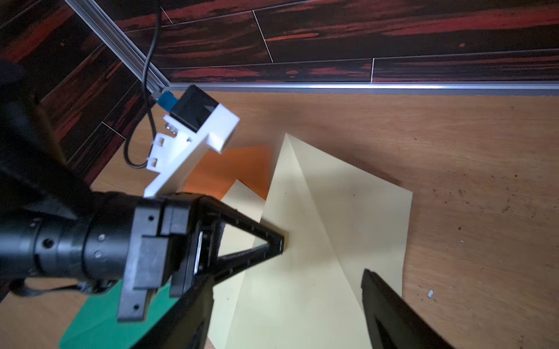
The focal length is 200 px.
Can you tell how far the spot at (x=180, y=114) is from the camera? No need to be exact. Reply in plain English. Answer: Its depth is about 151 mm.
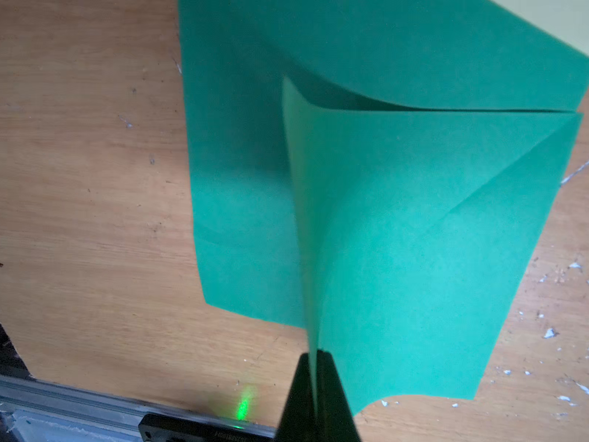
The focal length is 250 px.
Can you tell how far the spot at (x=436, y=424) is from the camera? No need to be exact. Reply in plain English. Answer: Its depth is about 199 mm.
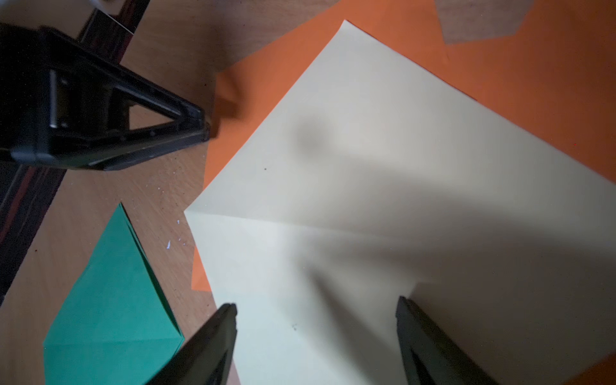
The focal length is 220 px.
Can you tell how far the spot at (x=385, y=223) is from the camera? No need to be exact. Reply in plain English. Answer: Its depth is about 109 mm.
